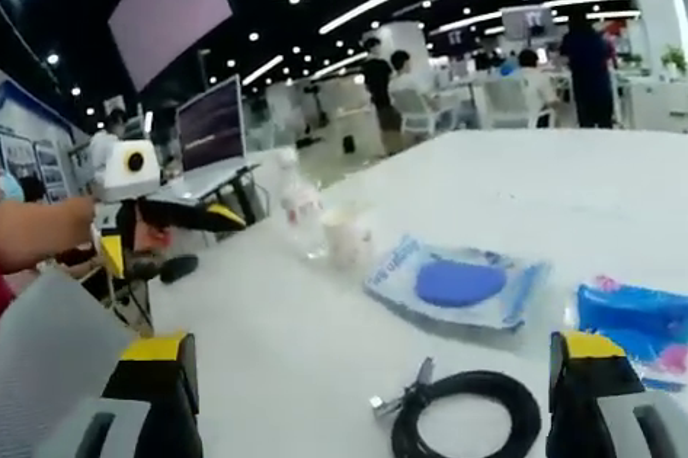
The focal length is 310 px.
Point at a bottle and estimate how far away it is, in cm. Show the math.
Location: (301, 205)
Edge pixels: (283, 207), (320, 198)
Apparent size = √((320 − 283)² + (207 − 198)²) = 38 px
Physical size ≈ 6.0 cm
Depth = focal length × physical size ÷ apparent size = 310 × 6.0 ÷ 38 = 48.9 cm
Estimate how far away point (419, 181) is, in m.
0.734
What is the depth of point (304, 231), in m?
0.475
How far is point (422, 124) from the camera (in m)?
3.101
